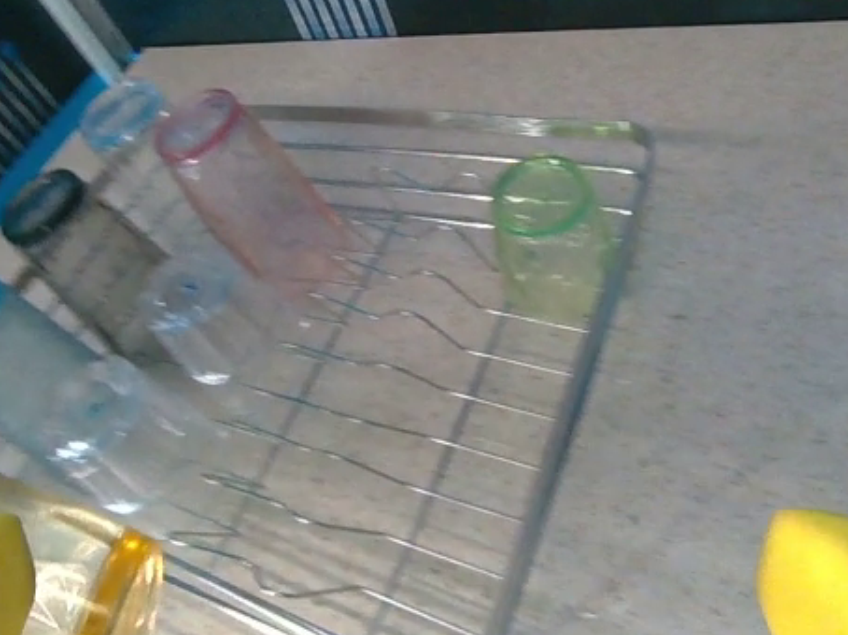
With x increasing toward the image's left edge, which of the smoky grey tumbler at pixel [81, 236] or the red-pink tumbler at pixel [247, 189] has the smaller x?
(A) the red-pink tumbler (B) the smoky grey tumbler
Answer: (A) the red-pink tumbler
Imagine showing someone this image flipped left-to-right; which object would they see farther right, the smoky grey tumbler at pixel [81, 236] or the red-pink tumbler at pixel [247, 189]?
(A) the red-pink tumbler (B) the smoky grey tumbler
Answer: (B) the smoky grey tumbler
